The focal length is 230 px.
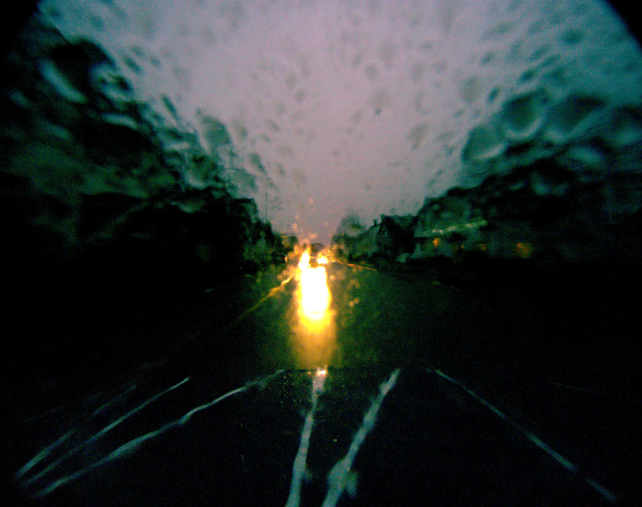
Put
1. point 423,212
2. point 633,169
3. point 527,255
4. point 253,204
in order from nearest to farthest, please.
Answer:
point 633,169 → point 527,255 → point 423,212 → point 253,204

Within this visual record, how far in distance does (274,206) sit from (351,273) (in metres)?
9.65

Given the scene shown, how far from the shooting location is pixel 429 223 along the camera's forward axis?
2978 cm

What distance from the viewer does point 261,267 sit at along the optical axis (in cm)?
2015

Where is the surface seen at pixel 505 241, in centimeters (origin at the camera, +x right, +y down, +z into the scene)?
(1533, -121, 1887)

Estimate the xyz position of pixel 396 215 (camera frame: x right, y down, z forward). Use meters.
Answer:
(14.84, -8.22, 45.30)

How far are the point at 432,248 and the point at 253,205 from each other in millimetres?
26027

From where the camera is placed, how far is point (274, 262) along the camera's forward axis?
91.7 ft

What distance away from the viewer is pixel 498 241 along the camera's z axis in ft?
64.0

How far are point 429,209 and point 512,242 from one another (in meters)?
12.3

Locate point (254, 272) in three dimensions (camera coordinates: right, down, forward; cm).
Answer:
(-592, 143, 1953)

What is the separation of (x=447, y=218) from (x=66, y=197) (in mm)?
29720

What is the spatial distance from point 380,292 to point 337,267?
14534 mm

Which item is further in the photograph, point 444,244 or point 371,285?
point 444,244

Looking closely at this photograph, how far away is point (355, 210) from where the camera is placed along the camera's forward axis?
45.1m

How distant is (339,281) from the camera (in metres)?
11.7

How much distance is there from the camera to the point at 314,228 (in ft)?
77.9

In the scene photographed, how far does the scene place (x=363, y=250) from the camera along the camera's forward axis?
62.0 m

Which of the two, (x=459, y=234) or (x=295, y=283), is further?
(x=459, y=234)

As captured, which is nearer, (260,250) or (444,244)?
(444,244)

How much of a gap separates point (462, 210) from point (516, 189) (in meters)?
18.0

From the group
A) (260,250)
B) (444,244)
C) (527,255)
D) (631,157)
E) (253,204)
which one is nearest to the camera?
(631,157)

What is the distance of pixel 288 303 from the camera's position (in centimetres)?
756
